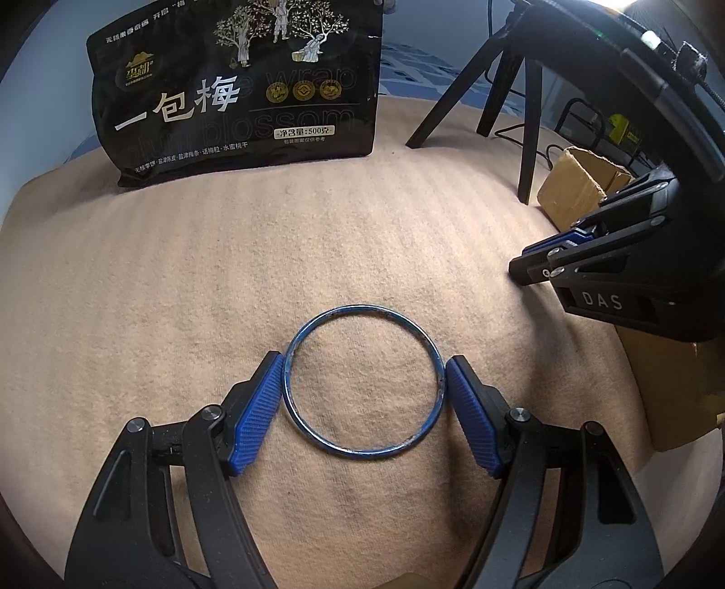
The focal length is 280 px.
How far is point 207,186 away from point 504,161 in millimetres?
292

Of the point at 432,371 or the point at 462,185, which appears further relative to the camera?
the point at 462,185

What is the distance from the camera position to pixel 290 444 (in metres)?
0.097

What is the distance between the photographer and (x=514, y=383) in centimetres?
12.1

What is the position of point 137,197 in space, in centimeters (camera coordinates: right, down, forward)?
(-18.5, -7.3, 16.5)

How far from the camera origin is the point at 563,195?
18.1 centimetres

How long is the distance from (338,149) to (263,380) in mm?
185

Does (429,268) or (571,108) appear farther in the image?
(571,108)

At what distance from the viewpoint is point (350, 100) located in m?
0.180

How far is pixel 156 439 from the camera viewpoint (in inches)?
2.38

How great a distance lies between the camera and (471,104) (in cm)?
40.5

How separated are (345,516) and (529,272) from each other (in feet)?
0.508

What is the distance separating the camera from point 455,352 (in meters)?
0.128

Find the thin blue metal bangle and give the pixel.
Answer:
(363, 379)

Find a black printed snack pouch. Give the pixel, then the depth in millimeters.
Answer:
(245, 86), 154 millimeters

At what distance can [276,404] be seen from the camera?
0.102 metres

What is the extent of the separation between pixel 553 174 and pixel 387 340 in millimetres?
207

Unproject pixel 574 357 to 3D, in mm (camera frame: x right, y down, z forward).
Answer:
(130, 43, 131)
